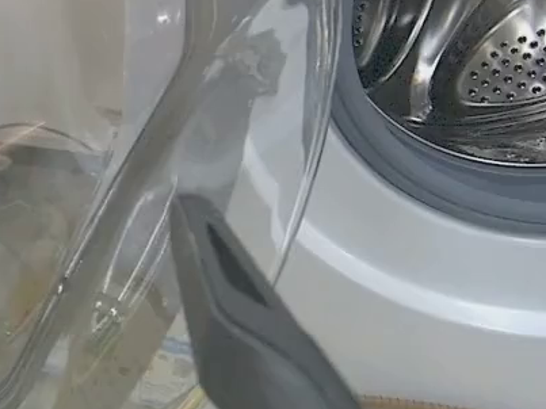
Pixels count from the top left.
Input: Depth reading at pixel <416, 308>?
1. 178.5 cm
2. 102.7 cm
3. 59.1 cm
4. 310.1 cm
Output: 3
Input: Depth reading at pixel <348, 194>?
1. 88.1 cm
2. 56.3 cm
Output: 2
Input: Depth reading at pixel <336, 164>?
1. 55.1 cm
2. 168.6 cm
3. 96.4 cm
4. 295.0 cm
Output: 1
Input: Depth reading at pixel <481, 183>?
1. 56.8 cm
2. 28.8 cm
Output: 1
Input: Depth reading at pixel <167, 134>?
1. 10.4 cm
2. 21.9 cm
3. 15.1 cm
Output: 2
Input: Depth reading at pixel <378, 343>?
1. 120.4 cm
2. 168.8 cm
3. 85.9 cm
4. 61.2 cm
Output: 4
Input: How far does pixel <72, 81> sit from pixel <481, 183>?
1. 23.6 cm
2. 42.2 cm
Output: 2
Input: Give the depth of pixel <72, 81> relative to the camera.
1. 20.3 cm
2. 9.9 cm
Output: 1
